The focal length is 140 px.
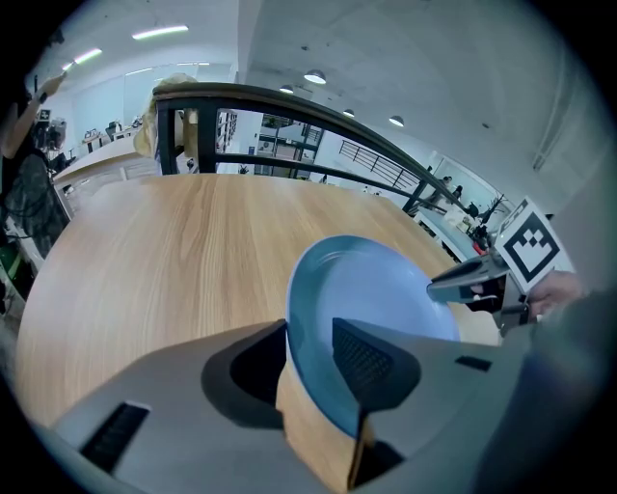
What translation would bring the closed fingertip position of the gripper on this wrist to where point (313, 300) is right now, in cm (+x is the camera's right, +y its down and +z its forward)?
(-0.3, -0.1, 2.8)

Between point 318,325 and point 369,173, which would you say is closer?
point 318,325

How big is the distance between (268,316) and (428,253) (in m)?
0.511

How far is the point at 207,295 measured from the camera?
0.142 meters

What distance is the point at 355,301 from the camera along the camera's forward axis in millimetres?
151

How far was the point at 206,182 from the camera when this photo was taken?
0.303m

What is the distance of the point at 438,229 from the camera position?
822 millimetres

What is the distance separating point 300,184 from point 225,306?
15.88 inches

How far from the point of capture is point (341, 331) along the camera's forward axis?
0.087 m

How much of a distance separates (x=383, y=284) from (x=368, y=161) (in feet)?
23.134

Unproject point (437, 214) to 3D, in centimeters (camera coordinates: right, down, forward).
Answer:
(124.5, -32.0, 111.5)

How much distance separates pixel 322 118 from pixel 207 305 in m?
0.607

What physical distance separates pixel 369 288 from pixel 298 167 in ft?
1.874

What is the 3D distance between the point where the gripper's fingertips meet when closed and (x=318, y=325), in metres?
0.028

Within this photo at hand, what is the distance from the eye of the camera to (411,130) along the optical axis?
141.88 inches

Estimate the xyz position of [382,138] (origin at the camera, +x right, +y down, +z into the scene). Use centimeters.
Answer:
(34.3, -50.9, 53.8)

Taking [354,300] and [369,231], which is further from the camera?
[369,231]

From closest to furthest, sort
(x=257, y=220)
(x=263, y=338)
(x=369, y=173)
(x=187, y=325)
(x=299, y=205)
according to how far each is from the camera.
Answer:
(x=263, y=338)
(x=187, y=325)
(x=257, y=220)
(x=299, y=205)
(x=369, y=173)

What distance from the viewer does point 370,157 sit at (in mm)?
5396

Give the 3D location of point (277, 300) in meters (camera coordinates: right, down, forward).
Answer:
(-0.038, 0.064, 0.167)

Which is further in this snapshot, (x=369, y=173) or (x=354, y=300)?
(x=369, y=173)

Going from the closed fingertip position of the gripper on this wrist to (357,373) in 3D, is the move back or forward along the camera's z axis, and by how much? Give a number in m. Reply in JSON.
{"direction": "back", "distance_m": 0.042}

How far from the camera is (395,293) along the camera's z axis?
168 millimetres

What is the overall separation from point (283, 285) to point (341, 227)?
0.204m

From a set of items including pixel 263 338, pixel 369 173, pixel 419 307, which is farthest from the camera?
pixel 369 173

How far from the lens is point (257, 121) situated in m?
4.274

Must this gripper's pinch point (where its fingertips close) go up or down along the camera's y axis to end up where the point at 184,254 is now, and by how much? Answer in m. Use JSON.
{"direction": "up", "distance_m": 0.044}
